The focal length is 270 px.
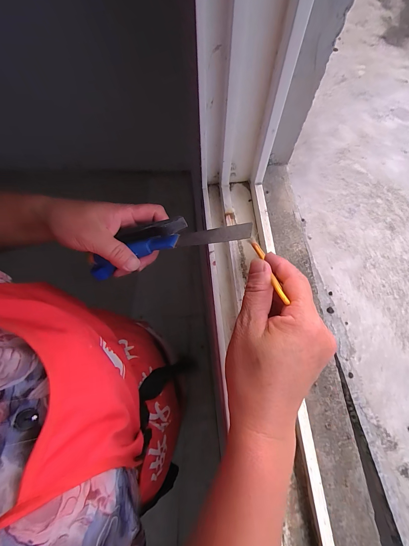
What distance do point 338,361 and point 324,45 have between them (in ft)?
6.85

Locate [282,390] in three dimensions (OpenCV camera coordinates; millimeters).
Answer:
(49, 75, 168)

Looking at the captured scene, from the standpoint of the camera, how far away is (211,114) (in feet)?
0.89

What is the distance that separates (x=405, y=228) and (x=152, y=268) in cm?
221.2

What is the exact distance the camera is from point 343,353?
1.97m

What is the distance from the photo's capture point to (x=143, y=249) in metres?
0.27

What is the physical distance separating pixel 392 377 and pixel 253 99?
7.598ft

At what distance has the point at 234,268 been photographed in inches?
12.39

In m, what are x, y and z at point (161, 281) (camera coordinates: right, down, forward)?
(-0.191, 0.038, 1.181)

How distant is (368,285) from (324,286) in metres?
0.33

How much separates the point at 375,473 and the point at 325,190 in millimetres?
2205

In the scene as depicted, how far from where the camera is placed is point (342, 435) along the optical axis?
27.7 cm

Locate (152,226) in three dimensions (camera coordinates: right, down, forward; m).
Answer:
(-0.051, -0.046, 0.264)

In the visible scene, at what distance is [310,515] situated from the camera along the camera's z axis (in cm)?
24.7

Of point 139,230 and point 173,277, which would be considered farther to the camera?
point 173,277

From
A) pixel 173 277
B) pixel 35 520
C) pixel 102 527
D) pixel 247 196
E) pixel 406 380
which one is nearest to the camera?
pixel 35 520

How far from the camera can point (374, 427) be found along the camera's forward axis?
5.961ft

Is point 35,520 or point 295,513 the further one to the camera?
point 295,513

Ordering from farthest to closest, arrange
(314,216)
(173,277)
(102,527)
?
(314,216), (173,277), (102,527)

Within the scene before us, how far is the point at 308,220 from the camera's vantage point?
2420 millimetres

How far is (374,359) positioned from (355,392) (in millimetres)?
284

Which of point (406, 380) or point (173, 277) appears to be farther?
point (406, 380)

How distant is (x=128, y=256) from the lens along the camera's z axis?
267 millimetres
